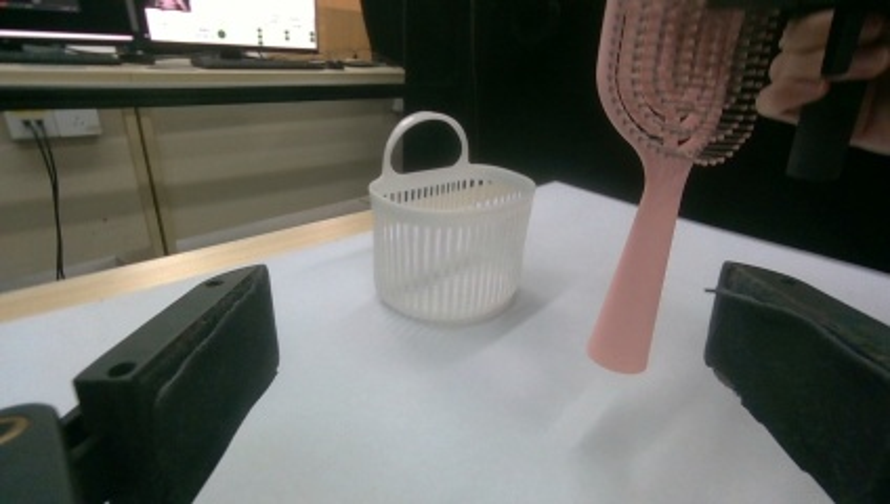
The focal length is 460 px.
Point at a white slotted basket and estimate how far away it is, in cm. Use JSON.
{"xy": [452, 246], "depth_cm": 30.9}
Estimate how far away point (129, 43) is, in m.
1.42
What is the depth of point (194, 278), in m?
0.38
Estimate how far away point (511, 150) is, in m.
1.39
